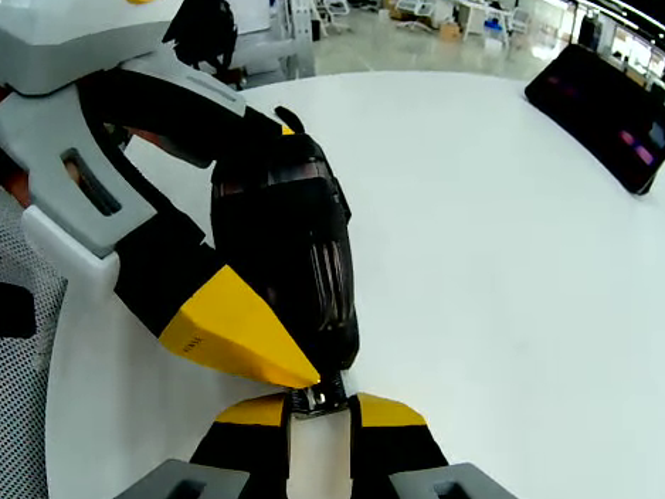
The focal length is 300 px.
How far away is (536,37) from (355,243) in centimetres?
515.5

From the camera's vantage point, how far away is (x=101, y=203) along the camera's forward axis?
65 mm

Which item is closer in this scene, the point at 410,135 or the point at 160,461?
the point at 160,461

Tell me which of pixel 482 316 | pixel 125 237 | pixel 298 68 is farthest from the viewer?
pixel 298 68

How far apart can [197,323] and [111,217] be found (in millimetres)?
36

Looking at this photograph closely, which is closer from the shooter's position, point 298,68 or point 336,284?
point 336,284

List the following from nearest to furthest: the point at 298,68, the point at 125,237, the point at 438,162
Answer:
the point at 125,237 → the point at 438,162 → the point at 298,68

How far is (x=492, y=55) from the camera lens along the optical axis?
265.1 cm

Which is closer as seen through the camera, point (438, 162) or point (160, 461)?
point (160, 461)

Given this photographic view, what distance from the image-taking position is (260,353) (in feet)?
0.256

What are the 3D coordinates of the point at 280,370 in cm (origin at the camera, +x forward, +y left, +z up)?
(8.3, 1.5, -3.6)

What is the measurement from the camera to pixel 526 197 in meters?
0.205

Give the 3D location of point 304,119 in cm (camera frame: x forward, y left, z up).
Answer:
(29.2, 2.9, 13.5)

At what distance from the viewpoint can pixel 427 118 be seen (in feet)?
0.910

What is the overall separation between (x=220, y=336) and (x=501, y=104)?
0.400 metres

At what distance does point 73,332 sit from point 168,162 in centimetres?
19.4

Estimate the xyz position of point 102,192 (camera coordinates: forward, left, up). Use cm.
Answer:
(6.5, 6.4, 1.6)

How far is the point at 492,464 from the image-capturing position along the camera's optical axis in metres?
0.103

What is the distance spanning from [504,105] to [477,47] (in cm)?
381.6

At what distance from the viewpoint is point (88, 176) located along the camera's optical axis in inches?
2.49

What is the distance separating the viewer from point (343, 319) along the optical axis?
0.103 meters

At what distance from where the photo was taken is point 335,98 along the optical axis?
0.318 metres

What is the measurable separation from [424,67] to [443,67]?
210 mm
